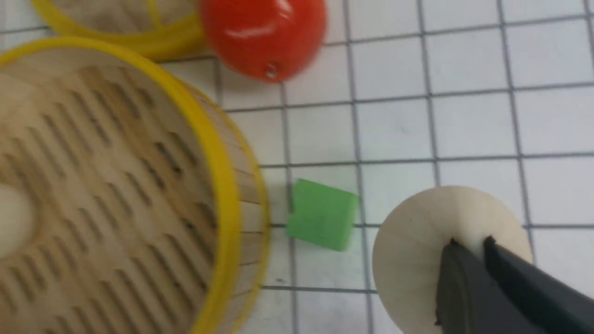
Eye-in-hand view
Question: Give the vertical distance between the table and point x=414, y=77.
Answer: 0 millimeters.

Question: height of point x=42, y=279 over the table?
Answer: 29 millimeters.

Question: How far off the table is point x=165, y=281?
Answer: 28 millimeters.

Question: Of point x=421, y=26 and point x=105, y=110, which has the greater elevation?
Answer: Point x=105, y=110.

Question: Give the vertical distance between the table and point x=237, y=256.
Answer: 56 millimeters.

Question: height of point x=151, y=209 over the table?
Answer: 29 millimeters.

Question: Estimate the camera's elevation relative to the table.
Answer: 272 millimeters.

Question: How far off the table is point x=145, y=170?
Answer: 29 millimeters.

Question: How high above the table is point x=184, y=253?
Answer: 28 millimeters.

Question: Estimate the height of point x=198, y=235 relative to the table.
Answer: 26 millimeters.

